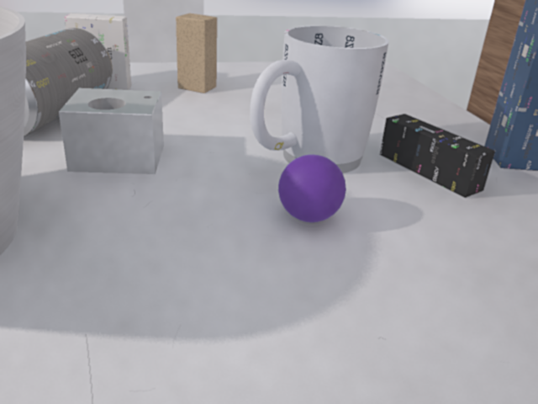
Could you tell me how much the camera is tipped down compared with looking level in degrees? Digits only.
29
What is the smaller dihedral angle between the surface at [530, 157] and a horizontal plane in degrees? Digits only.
90
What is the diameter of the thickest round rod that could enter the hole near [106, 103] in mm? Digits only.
26
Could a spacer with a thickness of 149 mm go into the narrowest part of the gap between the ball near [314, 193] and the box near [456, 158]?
no
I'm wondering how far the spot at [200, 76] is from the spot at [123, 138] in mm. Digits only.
197
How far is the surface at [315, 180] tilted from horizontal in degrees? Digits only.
49
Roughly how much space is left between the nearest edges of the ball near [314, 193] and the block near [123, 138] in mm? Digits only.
99
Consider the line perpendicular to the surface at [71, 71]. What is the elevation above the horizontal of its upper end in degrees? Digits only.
21
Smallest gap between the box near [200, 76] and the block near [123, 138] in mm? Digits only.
140
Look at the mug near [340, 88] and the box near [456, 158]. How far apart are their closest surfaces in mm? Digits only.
15
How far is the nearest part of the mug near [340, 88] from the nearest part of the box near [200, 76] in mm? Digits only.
145
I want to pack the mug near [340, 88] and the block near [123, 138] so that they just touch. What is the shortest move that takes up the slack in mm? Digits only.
67
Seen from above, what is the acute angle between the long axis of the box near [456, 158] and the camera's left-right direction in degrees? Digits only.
54
